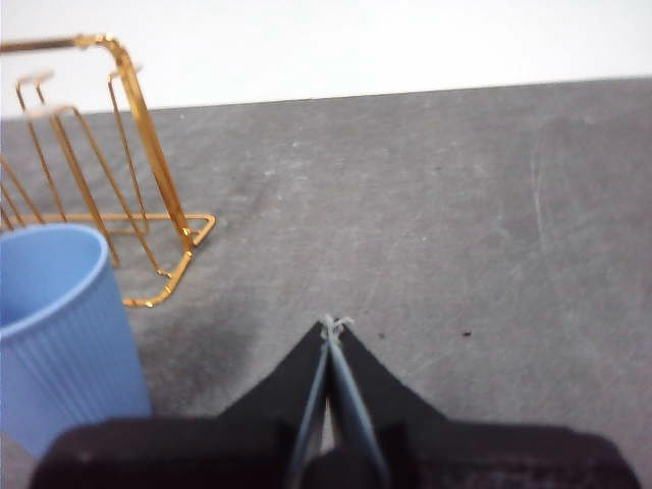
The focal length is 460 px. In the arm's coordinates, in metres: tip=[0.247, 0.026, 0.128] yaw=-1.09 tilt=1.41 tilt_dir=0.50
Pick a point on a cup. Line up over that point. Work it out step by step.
Cup: pixel (61, 326)
Spot straight below the gripper: below the image
Error right in the image ≈ -0.112 m
Error up in the image ≈ 0.042 m
Image right, in the arm's axes = (cos(yaw), sin(yaw)) = (cos(-1.09), sin(-1.09)) = (0.462, -0.887)
Image up, in the arm's axes = (-sin(yaw), cos(yaw)) = (0.887, 0.462)
Move = error right * image right + error up * image up = -0.112 * (0.462, -0.887) + 0.042 * (0.887, 0.462) = (-0.014, 0.119) m
Goal = tip + move = (0.247, 0.026) + (-0.014, 0.119) = (0.233, 0.145) m
Length of the move = sqrt((-0.014)^2 + 0.119^2) = 0.120 m
Lined up to begin with (within 0.02 m)? 0.120 >= 0.02, so no
